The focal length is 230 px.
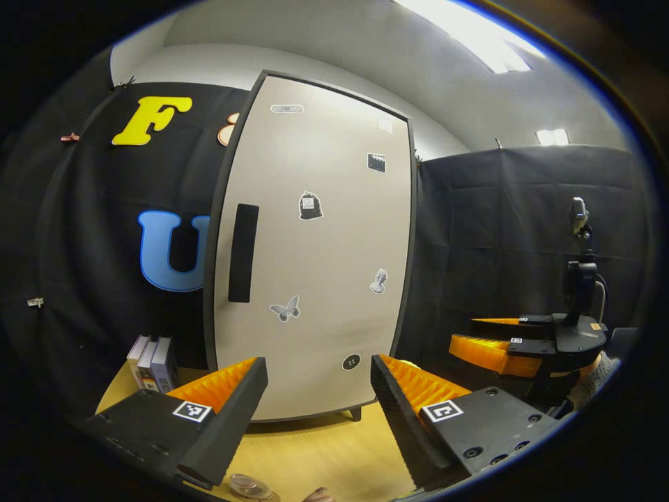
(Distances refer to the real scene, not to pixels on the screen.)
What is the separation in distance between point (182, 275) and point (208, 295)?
0.473 metres

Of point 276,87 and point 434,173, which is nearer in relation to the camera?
point 276,87

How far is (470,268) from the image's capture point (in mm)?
1096

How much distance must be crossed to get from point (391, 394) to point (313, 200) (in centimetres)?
29.6

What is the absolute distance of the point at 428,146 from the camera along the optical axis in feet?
6.118

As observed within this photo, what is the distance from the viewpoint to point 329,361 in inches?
13.46

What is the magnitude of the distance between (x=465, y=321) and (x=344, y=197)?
45.59 inches

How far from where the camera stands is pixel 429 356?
1.158m

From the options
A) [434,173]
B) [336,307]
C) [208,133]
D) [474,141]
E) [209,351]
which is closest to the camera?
[209,351]

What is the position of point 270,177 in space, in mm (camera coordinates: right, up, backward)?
(-90, 121, -295)

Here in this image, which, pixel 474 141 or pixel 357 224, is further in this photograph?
pixel 474 141

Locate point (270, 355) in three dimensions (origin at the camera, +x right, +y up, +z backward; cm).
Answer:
(-9.5, -18.0, -29.2)

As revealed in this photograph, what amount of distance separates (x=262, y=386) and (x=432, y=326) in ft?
4.372

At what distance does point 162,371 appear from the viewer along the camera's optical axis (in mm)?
287

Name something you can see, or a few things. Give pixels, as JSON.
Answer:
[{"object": "stand", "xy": [580, 272]}, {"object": "coaster", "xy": [251, 486]}, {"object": "wooden table", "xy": [320, 453]}]

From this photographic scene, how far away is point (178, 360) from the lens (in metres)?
0.556

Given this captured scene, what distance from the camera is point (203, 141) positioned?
0.638 meters

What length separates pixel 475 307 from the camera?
102.8 cm
